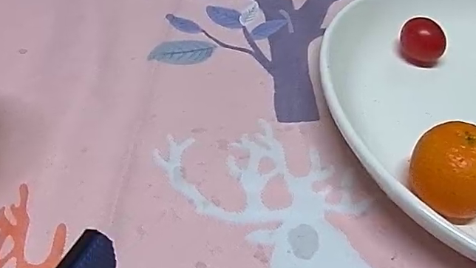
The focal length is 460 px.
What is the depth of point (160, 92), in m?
0.252
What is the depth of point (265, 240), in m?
0.192
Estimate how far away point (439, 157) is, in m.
0.189
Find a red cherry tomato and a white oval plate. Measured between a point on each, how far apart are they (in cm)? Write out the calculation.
Red cherry tomato: at (423, 41), depth ≈ 28.4 cm
White oval plate: at (364, 67), depth ≈ 27.6 cm
Gap across the image ≈ 4.4 cm
Depth gap = 28.4 − 27.6 = 0.8 cm
Straight-line distance = √(gap across the image² + depth gap²) = √(4.4² + 0.8²) = 4.5 cm
